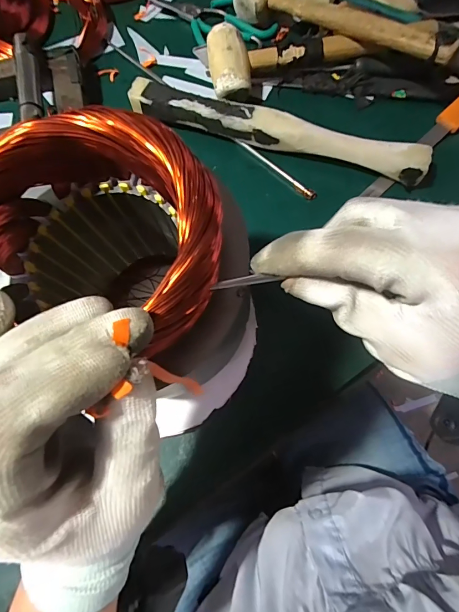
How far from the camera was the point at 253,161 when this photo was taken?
0.396 metres

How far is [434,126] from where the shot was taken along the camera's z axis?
1.310 ft

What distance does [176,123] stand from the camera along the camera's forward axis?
0.405 metres

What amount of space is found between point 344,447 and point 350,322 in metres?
0.397

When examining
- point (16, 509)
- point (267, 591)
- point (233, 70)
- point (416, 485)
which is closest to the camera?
point (16, 509)

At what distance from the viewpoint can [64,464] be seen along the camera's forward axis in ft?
0.453

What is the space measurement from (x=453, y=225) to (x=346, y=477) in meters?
0.384

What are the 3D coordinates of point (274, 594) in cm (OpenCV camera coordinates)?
(3.4, 21.9, 27.1)

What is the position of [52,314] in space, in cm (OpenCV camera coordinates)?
(-7.1, 0.3, 14.4)

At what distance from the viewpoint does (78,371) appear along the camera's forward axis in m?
0.117

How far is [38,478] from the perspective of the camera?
4.66 inches

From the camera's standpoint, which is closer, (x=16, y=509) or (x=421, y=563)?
(x=16, y=509)

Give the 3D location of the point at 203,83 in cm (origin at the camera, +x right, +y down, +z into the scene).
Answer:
(-3.2, -27.4, 43.9)

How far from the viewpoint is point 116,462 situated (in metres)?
0.137

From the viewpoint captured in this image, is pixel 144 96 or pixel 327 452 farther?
pixel 327 452

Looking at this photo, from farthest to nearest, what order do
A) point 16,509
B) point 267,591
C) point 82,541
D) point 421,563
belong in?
point 267,591 → point 421,563 → point 82,541 → point 16,509

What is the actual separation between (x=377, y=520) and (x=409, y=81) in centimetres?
46.7

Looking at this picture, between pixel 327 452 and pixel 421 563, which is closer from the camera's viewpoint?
pixel 421 563

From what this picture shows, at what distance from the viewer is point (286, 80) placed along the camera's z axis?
429mm

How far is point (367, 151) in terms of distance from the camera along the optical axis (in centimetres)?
36.8

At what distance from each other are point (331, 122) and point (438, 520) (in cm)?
42.7

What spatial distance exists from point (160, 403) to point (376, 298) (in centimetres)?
22.5

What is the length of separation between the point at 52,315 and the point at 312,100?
411mm
